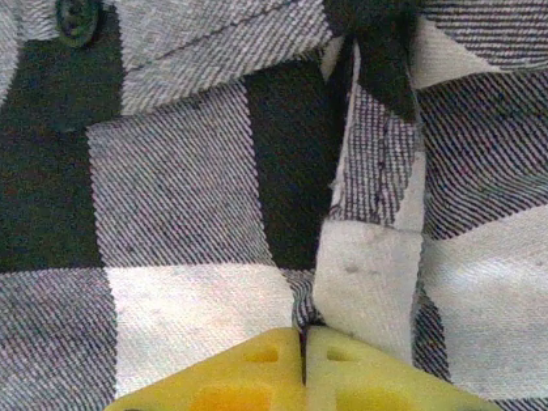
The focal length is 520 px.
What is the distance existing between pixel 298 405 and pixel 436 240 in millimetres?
45

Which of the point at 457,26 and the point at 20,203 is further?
the point at 20,203

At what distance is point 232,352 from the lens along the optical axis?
0.269 ft

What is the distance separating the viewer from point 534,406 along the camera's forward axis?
0.307 ft

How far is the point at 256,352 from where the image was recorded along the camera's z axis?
0.272 feet

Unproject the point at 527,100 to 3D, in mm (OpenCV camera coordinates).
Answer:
(45, -19, 89)

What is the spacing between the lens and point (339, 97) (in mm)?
94

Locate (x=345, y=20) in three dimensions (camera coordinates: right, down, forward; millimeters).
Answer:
(12, -31, 84)

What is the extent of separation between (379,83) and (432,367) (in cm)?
5.4

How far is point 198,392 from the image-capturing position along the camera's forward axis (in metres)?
0.07

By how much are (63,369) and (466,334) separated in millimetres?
85

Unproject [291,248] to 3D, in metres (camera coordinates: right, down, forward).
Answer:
(0.003, 0.008, 0.101)

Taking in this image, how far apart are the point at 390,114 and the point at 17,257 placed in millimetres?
88

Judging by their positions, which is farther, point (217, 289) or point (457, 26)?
point (217, 289)

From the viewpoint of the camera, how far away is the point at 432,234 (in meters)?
0.10

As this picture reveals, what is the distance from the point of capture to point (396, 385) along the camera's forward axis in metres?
0.07

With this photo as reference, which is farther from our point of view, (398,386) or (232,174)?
(232,174)

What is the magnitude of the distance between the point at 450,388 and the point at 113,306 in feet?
0.24

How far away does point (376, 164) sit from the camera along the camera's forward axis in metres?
0.09

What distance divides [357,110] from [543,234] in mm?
41

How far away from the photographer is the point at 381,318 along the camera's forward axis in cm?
8.9
